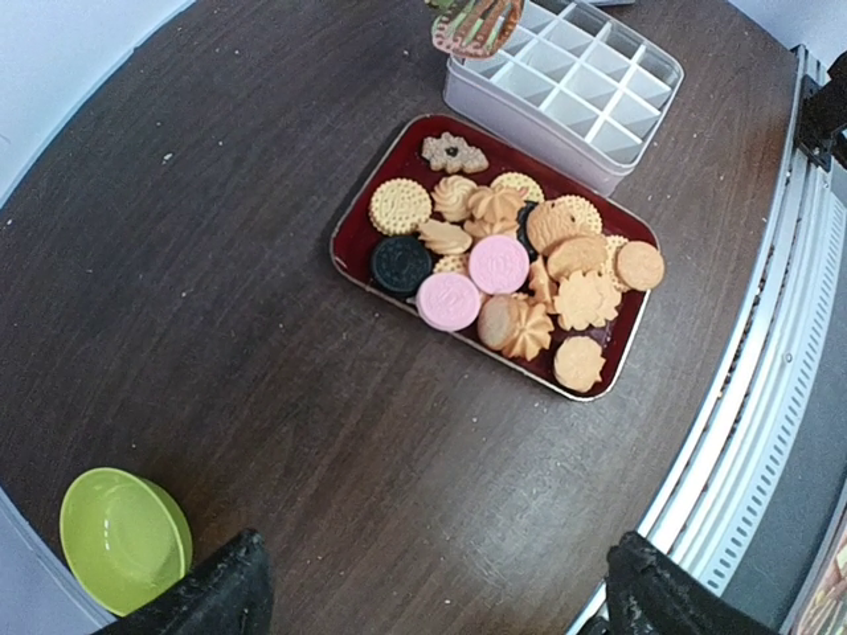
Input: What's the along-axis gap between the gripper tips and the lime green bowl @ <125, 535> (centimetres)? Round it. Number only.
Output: 11
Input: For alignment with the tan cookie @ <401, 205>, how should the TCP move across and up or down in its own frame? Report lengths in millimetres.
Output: left 30 and up 37
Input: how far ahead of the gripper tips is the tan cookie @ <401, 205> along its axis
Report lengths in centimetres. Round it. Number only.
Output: 28
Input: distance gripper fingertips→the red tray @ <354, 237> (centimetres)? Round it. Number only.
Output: 28
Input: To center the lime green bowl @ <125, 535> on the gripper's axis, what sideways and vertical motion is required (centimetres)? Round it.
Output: left 25 and down 17
